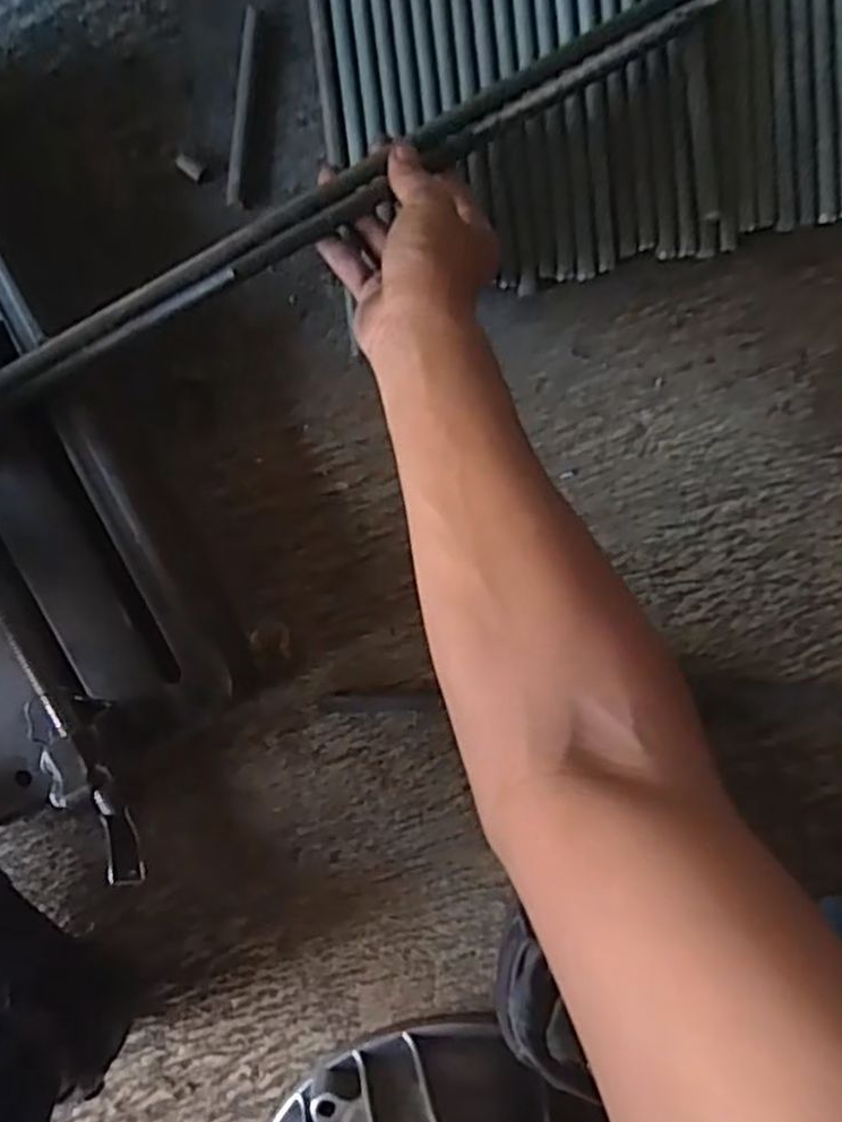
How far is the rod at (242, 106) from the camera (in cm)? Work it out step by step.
Opposite edges: (252, 5), (232, 208)
True span ≈ 12.7 cm
Span in pixels = √((252 - 232)² + (208 - 5)²) = 204 px
Focal length ≈ 830 px
Distance from the camera = focal length × true span / span in pixels = 830 × 12.7 / 204 = 51.7 cm
